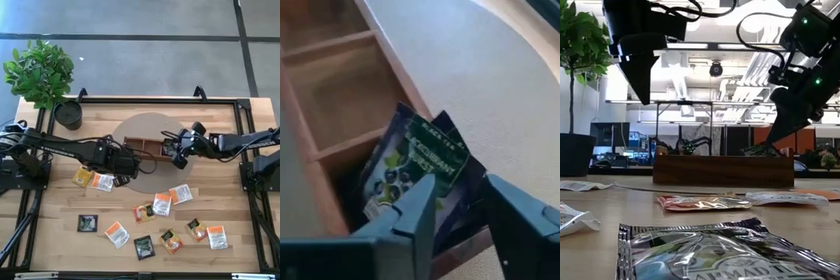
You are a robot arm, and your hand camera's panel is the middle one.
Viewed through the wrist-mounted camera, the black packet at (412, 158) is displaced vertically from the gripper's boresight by 0.4 cm up.
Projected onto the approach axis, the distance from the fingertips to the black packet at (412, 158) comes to 1.6 cm.
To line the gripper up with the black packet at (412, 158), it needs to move 2.4 cm to the left.
